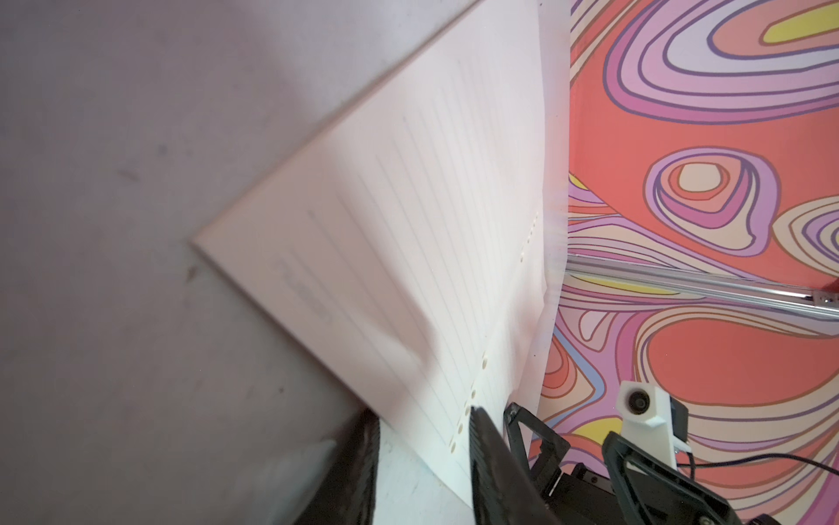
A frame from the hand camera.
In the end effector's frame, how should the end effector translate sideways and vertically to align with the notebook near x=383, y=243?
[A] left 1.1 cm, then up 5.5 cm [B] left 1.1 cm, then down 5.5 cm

[A] left 1.1 cm, then up 5.5 cm

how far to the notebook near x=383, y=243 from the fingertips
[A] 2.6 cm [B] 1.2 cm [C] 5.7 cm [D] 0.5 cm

[C] 5.7 cm

